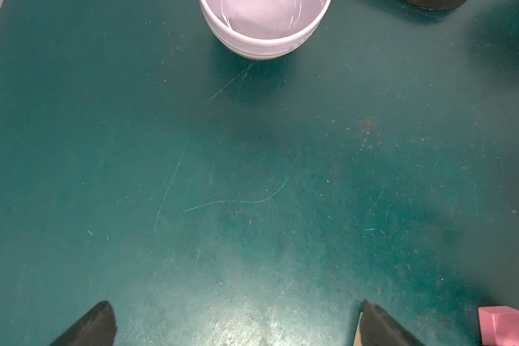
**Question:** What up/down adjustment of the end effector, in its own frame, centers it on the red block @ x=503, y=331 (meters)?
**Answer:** down: 0.127 m

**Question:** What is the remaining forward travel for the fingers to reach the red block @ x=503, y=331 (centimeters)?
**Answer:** about 8.0 cm

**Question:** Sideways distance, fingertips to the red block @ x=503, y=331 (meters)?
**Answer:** right: 0.238 m

